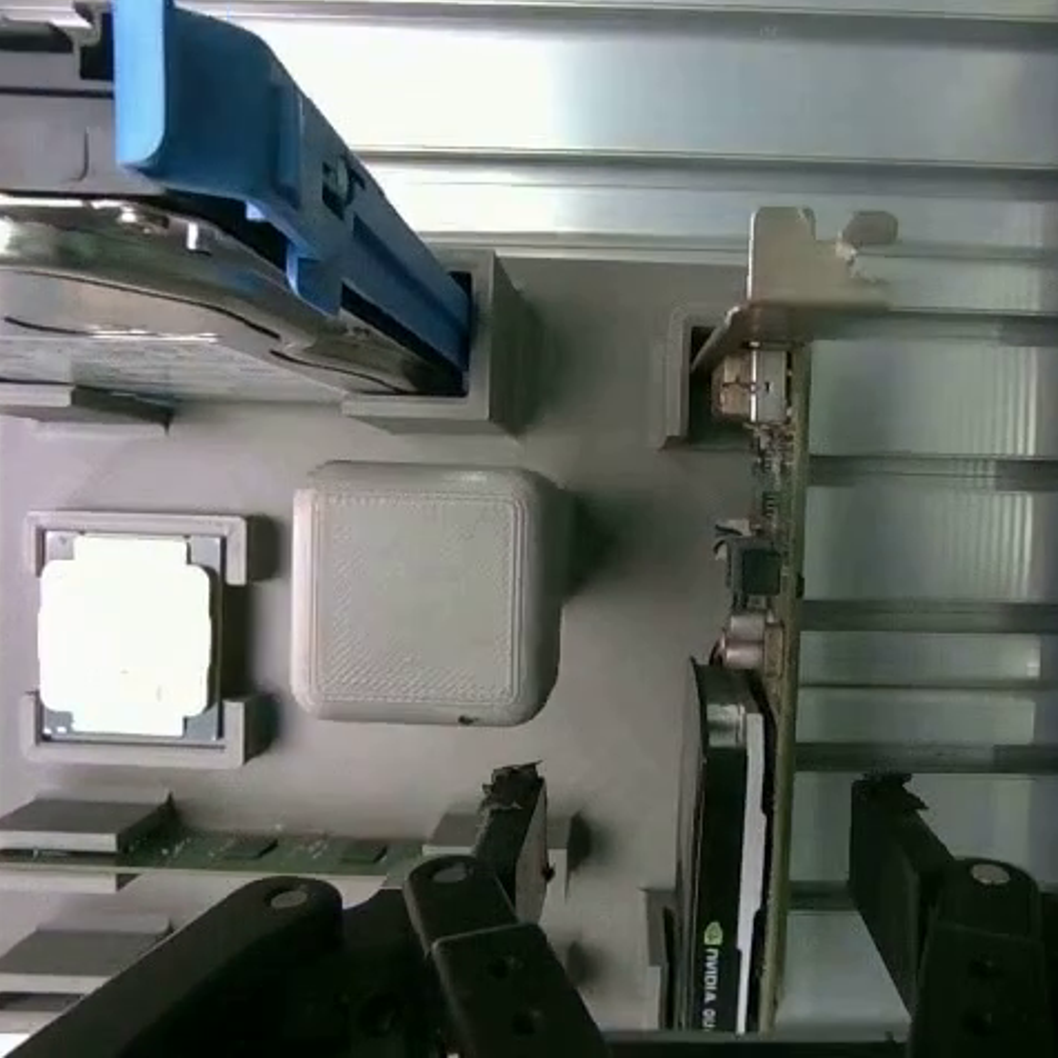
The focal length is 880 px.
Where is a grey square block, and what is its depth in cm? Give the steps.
Pixel: (421, 592)
Edges: (295, 588), (561, 600)
Size in pixels = sqrt((561 - 295)**2 + (600 - 588)**2) = 266 px
Real size ~ 2.9 cm
Depth = focal length * real size / size in pixels = 880 * 2.9 / 266 = 9.6 cm
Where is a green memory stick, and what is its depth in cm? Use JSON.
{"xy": [256, 845], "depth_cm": 22.5}
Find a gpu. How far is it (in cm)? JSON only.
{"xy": [739, 747], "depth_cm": 16.1}
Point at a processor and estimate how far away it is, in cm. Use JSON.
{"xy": [127, 636], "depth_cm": 21.8}
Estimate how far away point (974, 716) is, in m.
0.243
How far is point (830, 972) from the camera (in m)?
0.247
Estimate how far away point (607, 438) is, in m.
0.234
